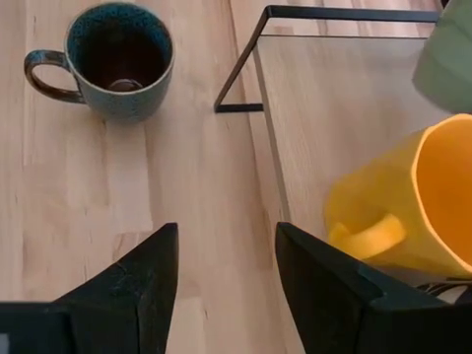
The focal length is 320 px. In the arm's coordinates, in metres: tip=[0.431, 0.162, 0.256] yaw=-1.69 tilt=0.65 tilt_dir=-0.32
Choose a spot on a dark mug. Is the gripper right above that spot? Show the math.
Dark mug: pixel (119, 59)
Where the gripper would land: (174, 259)
Offset right in the picture ≈ -0.070 m
Offset up in the picture ≈ 0.216 m
Picture right, in the arm's axes = (cos(yaw), sin(yaw)) = (cos(-1.69), sin(-1.69)) = (-0.119, -0.993)
Picture up, in the arm's axes = (-sin(yaw), cos(yaw)) = (0.993, -0.119)
Move = offset right × picture right + offset up × picture up = -0.070 × (-0.119, -0.993) + 0.216 × (0.993, -0.119) = (0.223, 0.044) m
Goal = tip + move = (0.431, 0.162) + (0.223, 0.044) = (0.654, 0.206) m
Length of the move = √(0.223² + 0.044²) = 0.227 m
Lined up (within 0.02 m)? 0.227 ≥ 0.02, so no
